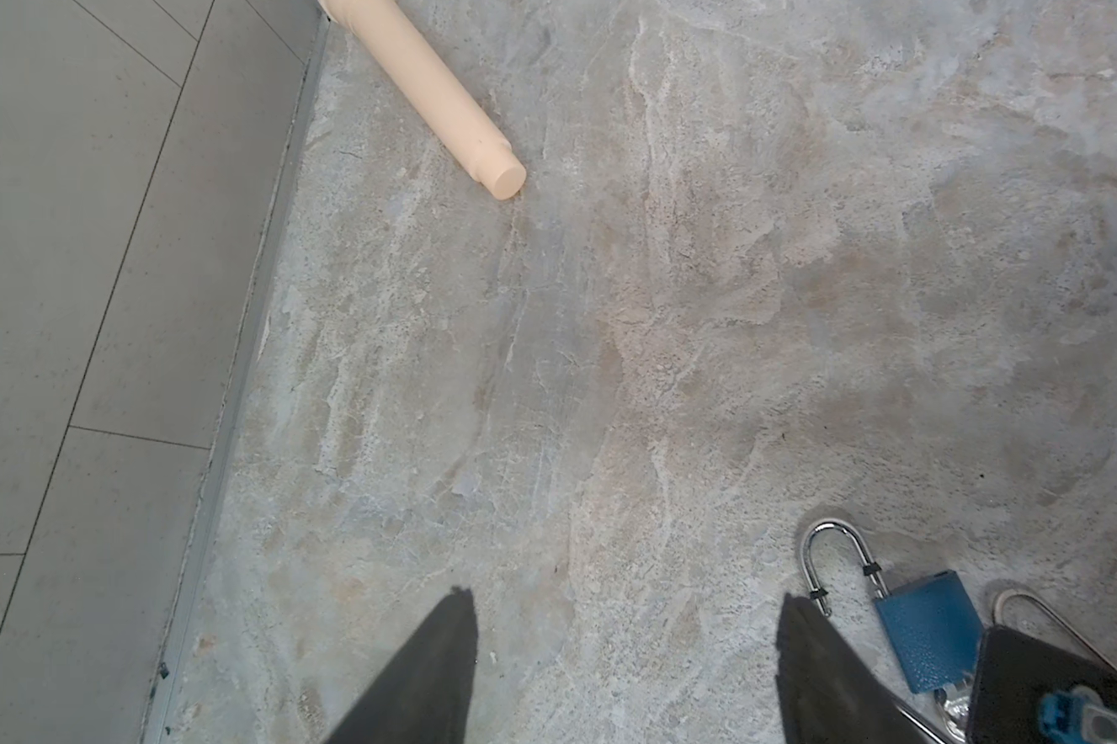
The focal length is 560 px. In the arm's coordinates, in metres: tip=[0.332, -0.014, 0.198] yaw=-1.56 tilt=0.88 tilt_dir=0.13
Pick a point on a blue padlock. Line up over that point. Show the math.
Blue padlock: at (927, 615)
Going straight down, the gripper lands at: (673, 582)
Error right in the image ≈ 0.108 m
Error up in the image ≈ -0.012 m
Image right, in the arm's axes = (cos(yaw), sin(yaw)) = (cos(-1.56), sin(-1.56)) = (0.011, -1.000)
Image up, in the arm's axes = (-sin(yaw), cos(yaw)) = (1.000, 0.011)
Move = error right * image right + error up * image up = 0.108 * (0.011, -1.000) + (-0.012) * (1.000, 0.011) = (-0.011, -0.108) m
Target = tip + move = (0.332, -0.014) + (-0.011, -0.108) = (0.321, -0.122) m
Length of the move = sqrt((-0.011)^2 + (-0.108)^2) = 0.109 m
Already lined up (within 0.02 m)? 0.109 >= 0.02, so no
